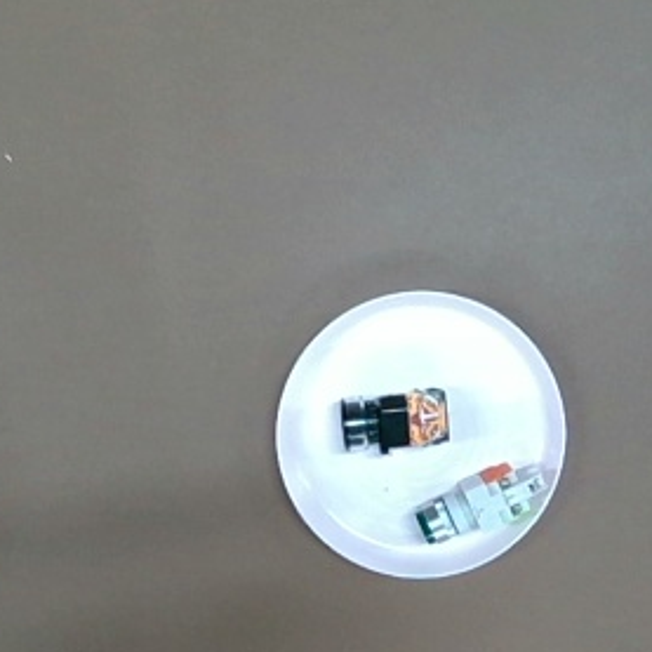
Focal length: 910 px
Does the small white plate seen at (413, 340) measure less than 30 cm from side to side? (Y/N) Y
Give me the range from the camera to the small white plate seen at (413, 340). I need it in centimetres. approximately 59.4 cm
